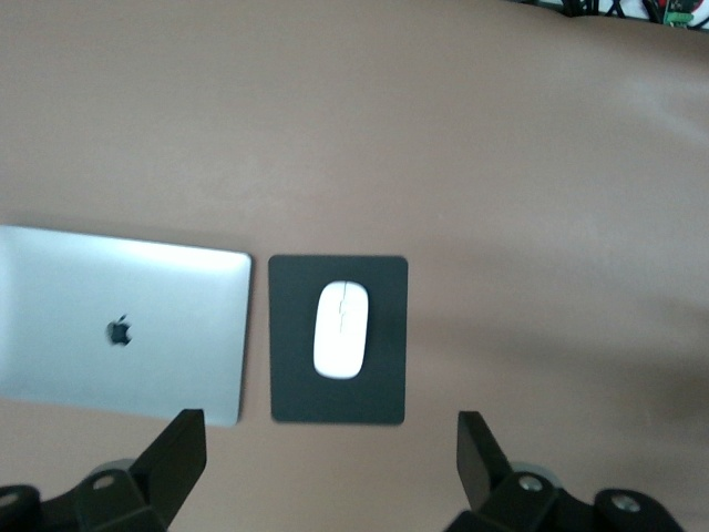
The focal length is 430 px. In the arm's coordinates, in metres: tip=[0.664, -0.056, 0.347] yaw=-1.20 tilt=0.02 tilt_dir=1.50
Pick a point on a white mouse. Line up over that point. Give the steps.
White mouse: pixel (343, 307)
Where the gripper would land: (353, 301)
Error right in the picture: about -0.011 m
Error up in the picture: about -0.006 m
Picture right, in the arm's axes = (cos(yaw), sin(yaw)) = (cos(-1.20), sin(-1.20)) = (0.362, -0.932)
Picture up, in the arm's axes = (-sin(yaw), cos(yaw)) = (0.932, 0.362)
Move = error right * picture right + error up * picture up = -0.011 * (0.362, -0.932) + (-0.006) * (0.932, 0.362) = (-0.010, 0.008) m
Goal = tip + move = (0.664, -0.056) + (-0.010, 0.008) = (0.654, -0.048) m
Length of the move = sqrt((-0.010)^2 + 0.008^2) = 0.013 m
Lined up before moving (within 0.02 m)? 0.013 < 0.02, so yes
